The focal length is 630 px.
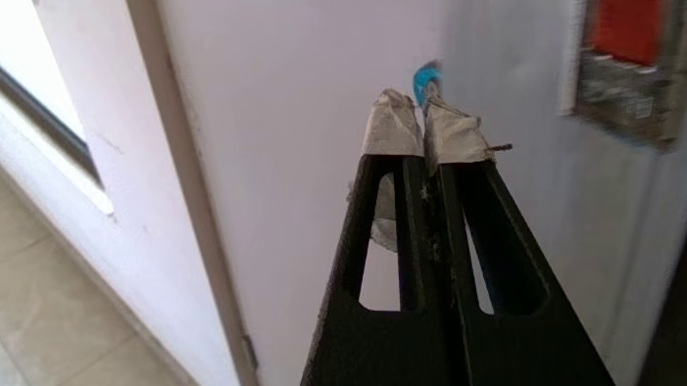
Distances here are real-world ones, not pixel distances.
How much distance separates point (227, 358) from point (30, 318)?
3.396 feet

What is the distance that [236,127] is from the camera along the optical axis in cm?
75.5

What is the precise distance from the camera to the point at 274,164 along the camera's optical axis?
0.73 m

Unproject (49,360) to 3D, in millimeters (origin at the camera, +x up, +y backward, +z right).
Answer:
(-469, -1844, -833)

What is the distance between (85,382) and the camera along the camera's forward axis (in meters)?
1.78

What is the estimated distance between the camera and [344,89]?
1.831 feet

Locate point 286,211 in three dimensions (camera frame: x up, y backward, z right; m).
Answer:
(-0.020, -0.764, -0.070)

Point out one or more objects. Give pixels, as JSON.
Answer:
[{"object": "latch", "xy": [626, 21]}]

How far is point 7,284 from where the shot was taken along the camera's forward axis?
6.758 ft

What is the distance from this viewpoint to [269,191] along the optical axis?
77.2cm

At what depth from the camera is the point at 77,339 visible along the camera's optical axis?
188.2cm

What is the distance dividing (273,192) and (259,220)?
0.09 m

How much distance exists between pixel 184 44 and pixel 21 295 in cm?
158.8

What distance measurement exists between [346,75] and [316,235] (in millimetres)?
246

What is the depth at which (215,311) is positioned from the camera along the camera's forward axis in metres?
1.12
